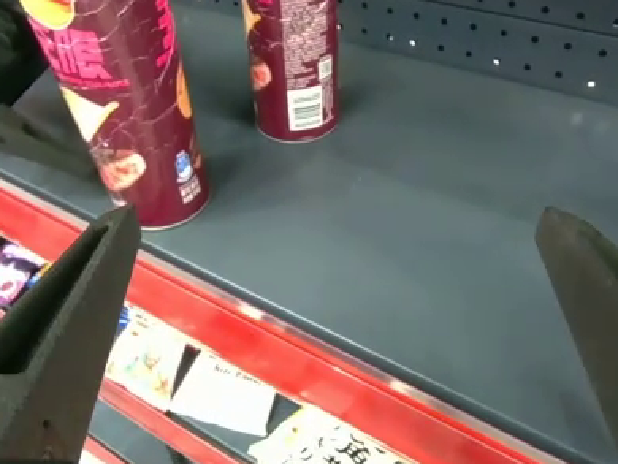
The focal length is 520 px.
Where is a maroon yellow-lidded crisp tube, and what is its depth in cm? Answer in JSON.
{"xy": [92, 0], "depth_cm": 22.2}
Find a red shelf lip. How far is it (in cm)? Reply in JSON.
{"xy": [461, 452], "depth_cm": 23.8}
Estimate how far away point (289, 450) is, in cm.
61.8
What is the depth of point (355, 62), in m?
0.452
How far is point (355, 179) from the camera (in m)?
0.352
